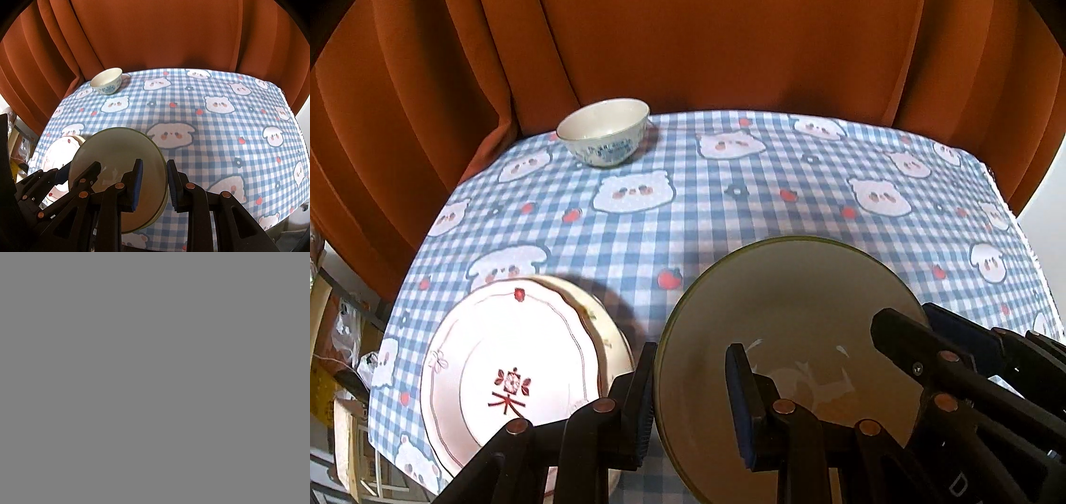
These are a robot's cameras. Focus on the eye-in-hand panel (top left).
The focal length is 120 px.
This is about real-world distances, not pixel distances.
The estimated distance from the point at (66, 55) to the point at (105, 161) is 52.3 cm.
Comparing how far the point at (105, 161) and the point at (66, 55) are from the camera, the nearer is the point at (105, 161).
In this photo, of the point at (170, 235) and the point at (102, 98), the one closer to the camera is the point at (170, 235).
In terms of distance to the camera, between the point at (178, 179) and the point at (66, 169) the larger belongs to the point at (66, 169).
